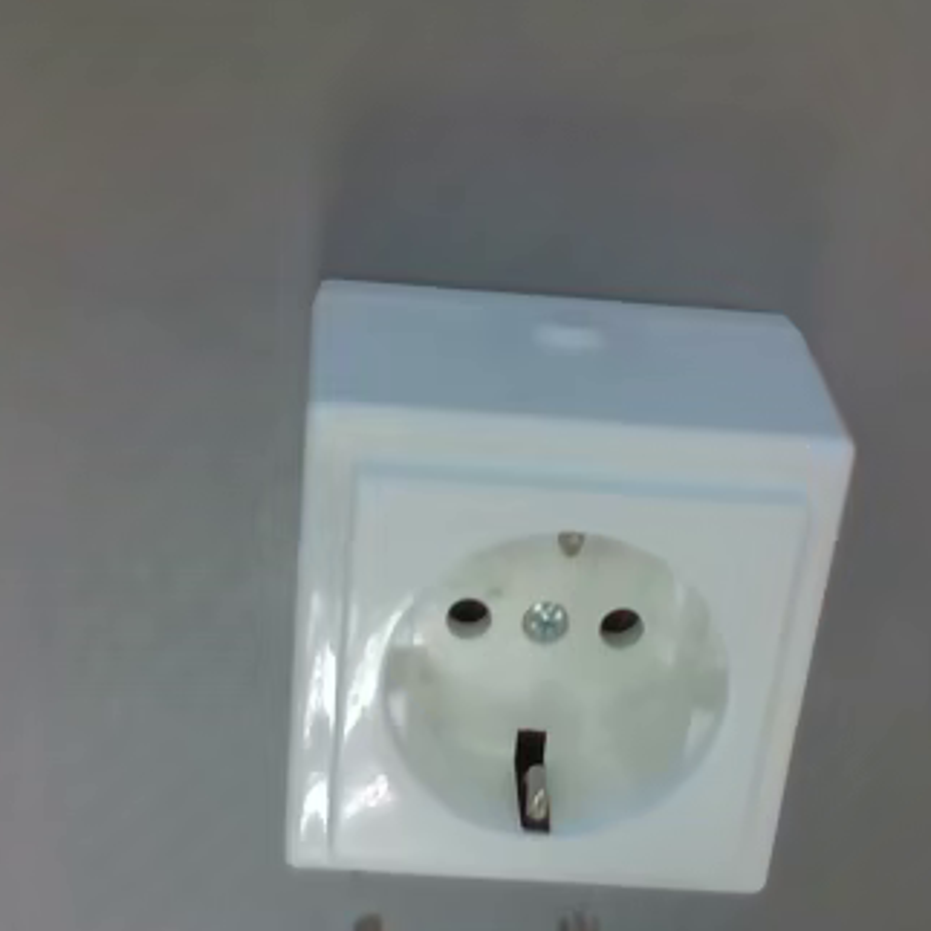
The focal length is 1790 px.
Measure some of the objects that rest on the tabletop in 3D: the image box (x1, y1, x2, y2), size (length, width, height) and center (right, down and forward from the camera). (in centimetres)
- white power socket: [286, 283, 853, 891], [5.8, 5.7, 5.0], [0.9, 1.3, 22.0] cm

